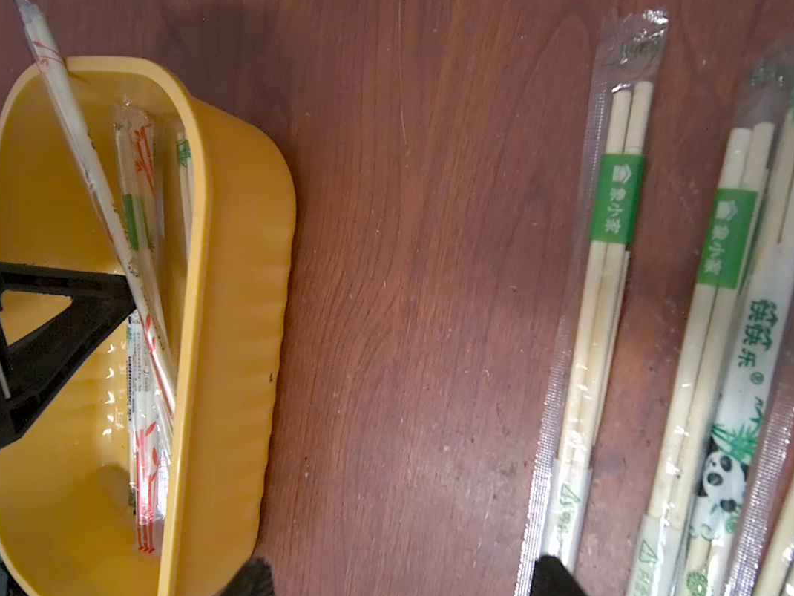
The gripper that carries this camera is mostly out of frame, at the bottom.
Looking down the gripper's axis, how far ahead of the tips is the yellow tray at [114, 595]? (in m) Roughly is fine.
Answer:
0.10 m.
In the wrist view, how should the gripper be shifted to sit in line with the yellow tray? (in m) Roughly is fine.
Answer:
0.15 m to the left, then 0.15 m down.
